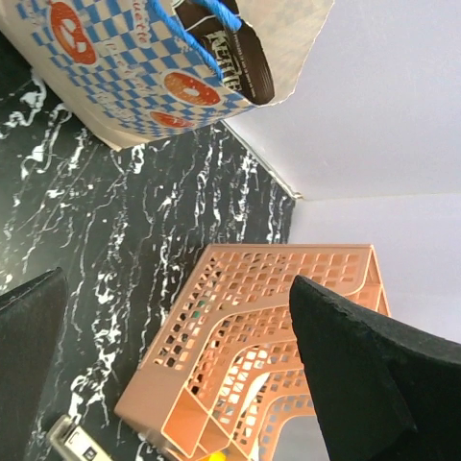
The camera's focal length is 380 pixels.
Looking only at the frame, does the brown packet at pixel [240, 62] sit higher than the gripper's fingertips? yes
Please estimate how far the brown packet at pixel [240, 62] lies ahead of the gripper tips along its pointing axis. roughly 8.4 inches
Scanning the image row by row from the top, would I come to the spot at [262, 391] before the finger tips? no
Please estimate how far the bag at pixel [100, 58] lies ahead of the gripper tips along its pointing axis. roughly 8.6 inches
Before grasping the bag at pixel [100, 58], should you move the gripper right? no
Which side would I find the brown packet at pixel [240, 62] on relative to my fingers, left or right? right
